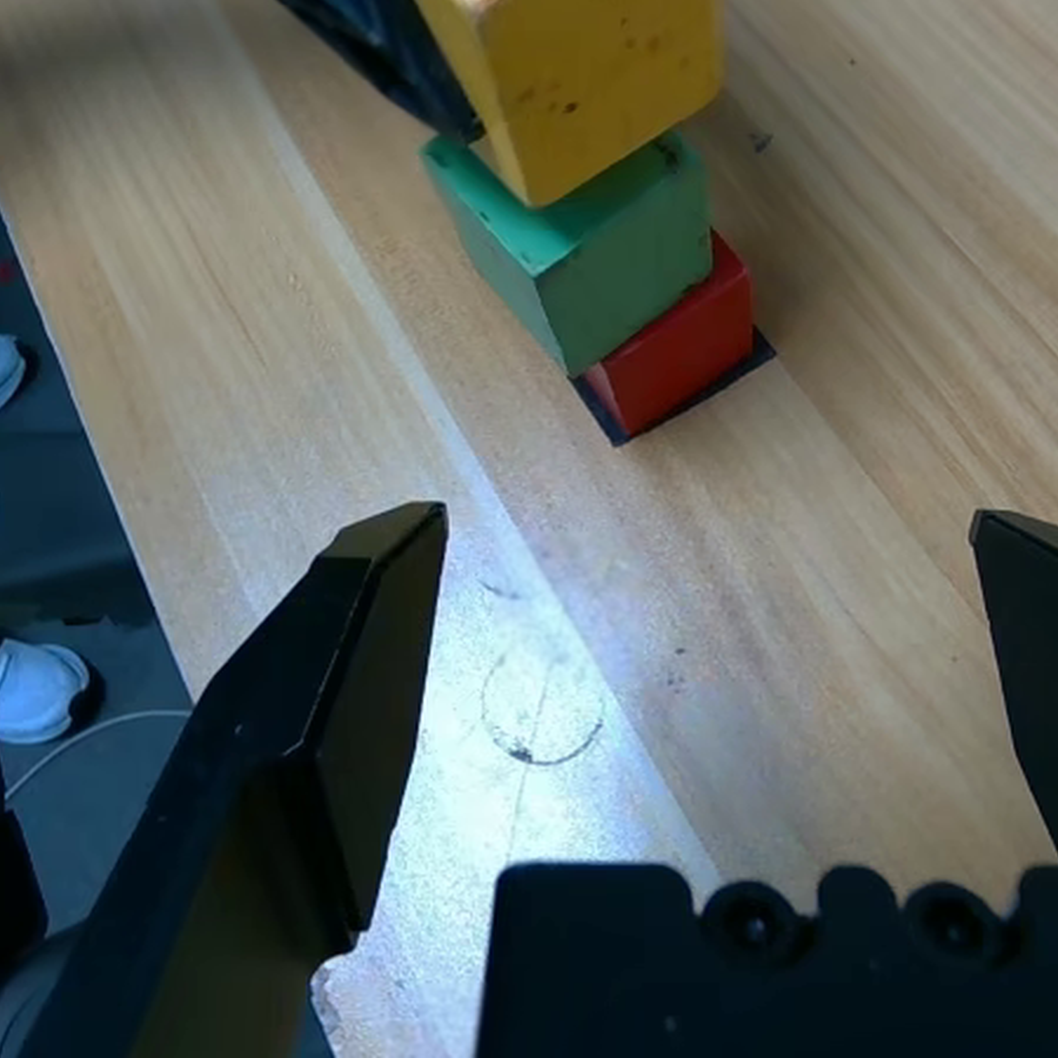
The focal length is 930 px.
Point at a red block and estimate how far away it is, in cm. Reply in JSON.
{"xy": [687, 346], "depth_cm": 22.0}
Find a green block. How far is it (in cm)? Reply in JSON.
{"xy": [588, 264], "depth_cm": 17.9}
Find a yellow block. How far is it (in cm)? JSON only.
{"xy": [579, 36], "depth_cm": 13.3}
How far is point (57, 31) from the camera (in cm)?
33.0
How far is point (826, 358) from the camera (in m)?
0.24
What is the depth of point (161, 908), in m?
0.07
